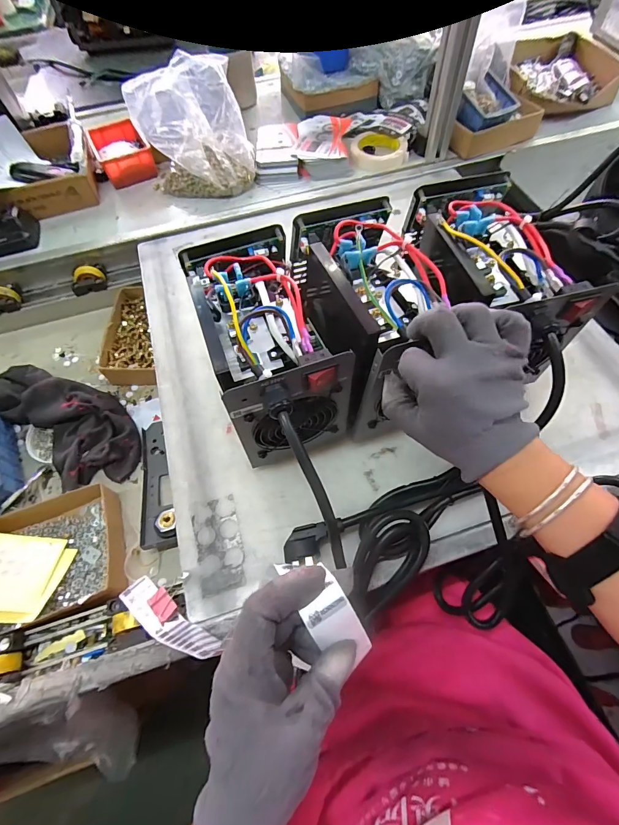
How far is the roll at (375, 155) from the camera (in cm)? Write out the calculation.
Edge pixels: (349, 152), (408, 152)
Physical size ≈ 11.4 cm
Apparent size = 408 - 349 = 59 px
Focal length ≈ 370 px
Depth = focal length * physical size / apparent size = 370 * 11.4 / 59 = 71.5 cm
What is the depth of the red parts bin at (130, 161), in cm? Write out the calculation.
Edge pixels: (112, 122), (137, 184)
Physical size ≈ 13.2 cm
Apparent size = sqrt((137 - 112)^2 + (184 - 122)^2) = 67 px
Depth = focal length * physical size / apparent size = 370 * 13.2 / 67 = 72.9 cm
